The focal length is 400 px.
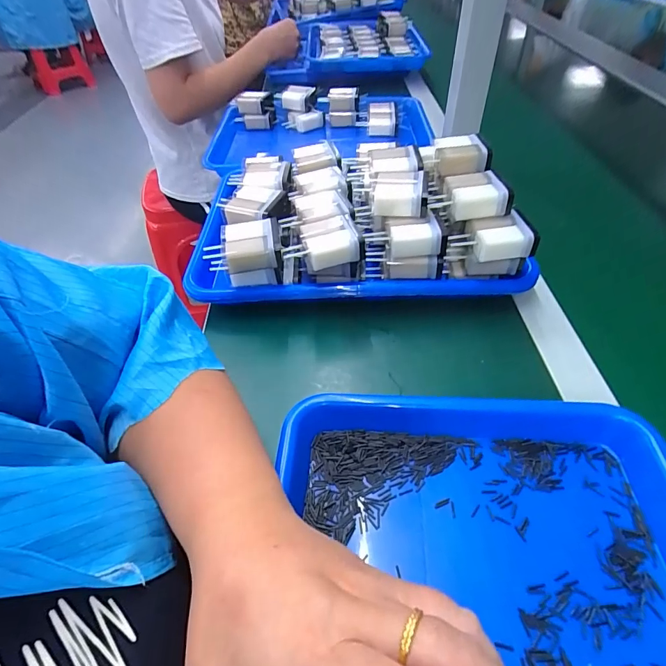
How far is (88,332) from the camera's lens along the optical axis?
0.218m

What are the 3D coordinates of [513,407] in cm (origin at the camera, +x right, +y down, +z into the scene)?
(12.6, 5.2, 28.3)

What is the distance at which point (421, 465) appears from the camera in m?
0.280

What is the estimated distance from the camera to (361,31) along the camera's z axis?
3.023ft

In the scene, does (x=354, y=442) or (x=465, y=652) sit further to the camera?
(x=354, y=442)

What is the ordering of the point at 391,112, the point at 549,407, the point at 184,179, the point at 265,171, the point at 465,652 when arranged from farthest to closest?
the point at 184,179, the point at 391,112, the point at 265,171, the point at 549,407, the point at 465,652

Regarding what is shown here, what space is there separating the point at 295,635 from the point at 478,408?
19.4 centimetres

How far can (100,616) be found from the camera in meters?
0.154

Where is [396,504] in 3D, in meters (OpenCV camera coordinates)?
(0.041, 0.111, 0.264)

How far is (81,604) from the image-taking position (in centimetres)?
15.1

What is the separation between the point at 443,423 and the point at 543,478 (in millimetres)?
72

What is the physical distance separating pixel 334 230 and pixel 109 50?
31.80 inches

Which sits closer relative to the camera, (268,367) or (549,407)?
(549,407)

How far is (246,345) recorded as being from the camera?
368 mm

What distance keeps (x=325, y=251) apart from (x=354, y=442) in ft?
0.506

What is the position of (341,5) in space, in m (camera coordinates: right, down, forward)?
(0.022, -0.841, 1.041)

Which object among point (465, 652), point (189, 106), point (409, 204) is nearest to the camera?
point (465, 652)

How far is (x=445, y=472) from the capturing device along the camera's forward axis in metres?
0.275

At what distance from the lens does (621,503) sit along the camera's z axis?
0.850 ft

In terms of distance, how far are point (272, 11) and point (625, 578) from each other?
60.92 inches

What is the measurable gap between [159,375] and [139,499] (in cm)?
7.6

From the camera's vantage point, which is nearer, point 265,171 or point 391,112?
point 265,171

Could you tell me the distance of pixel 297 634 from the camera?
5.34 inches
